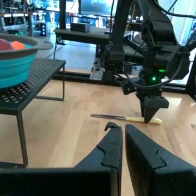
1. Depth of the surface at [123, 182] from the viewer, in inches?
about 12.8 inches
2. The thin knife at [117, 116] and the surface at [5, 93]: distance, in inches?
about 12.5 inches
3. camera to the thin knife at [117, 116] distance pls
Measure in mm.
about 536 millimetres
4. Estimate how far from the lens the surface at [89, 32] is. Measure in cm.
about 122.8 centimetres
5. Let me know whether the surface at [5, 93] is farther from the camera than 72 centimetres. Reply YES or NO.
NO
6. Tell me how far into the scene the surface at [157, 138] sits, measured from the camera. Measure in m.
about 0.455 metres
